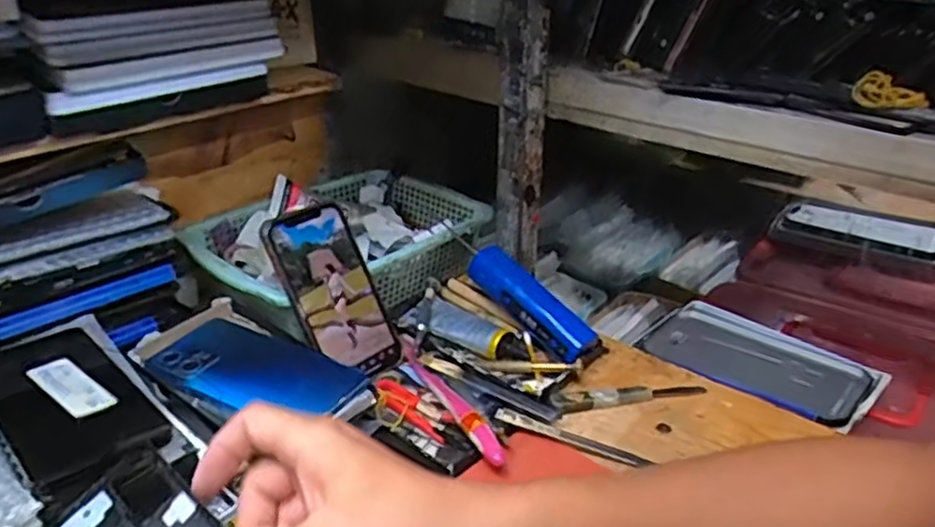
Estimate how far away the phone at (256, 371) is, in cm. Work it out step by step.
Edges: (143, 363), (368, 383)
Physical span across the line of sight ≈ 17.0 cm
Apparent span = √((368 − 143)² + (383 − 363)²) = 226 px
Focal length ≈ 700 px
Distance = focal length × physical span / apparent span = 700 × 17.0 / 226 = 52.7 cm
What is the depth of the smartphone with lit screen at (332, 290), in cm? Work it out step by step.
Edges: (295, 210), (367, 374)
Physical span across the line of sight ≈ 15.0 cm
Apparent span = √((367 − 295)² + (374 − 210)²) = 179 px
Distance = focal length × physical span / apparent span = 700 × 15.0 / 179 = 58.7 cm
